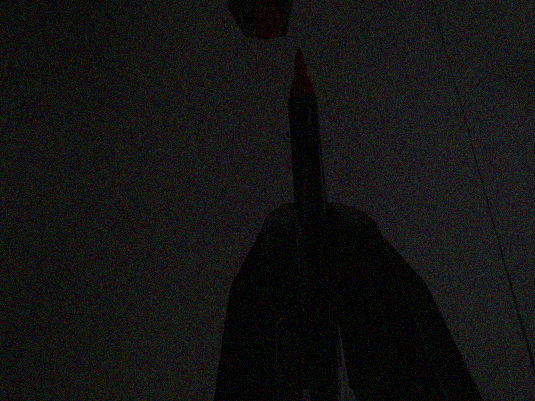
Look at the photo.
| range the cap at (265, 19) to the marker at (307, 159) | 5.3 centimeters |
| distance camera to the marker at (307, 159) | 9.4 centimeters |
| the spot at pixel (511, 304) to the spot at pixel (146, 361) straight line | 22.3 centimeters |
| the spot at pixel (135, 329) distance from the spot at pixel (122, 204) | 6.0 centimeters |
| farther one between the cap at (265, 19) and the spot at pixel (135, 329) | the spot at pixel (135, 329) |
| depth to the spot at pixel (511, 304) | 21.1 centimeters |
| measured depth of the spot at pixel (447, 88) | 28.1 centimeters |
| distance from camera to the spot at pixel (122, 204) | 16.4 centimeters |
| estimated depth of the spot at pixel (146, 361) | 14.1 centimeters |
